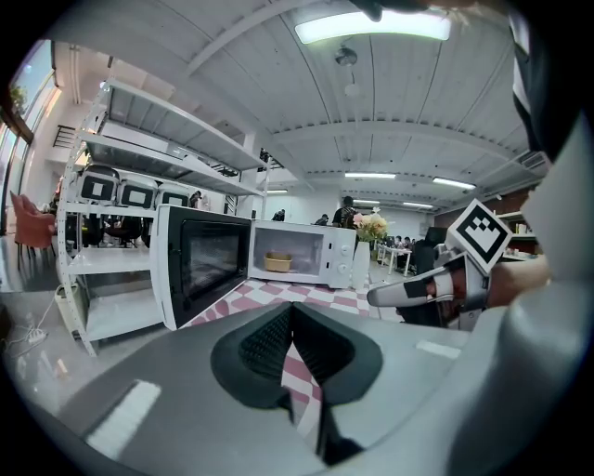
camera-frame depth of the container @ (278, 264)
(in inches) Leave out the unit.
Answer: 21.1
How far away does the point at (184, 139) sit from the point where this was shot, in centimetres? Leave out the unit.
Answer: 112.2
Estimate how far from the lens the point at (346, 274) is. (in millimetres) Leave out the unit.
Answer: 525
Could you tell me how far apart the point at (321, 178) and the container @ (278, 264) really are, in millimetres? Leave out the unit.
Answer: 4231
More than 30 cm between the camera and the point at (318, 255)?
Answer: yes
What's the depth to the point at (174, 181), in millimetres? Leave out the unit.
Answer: 1242
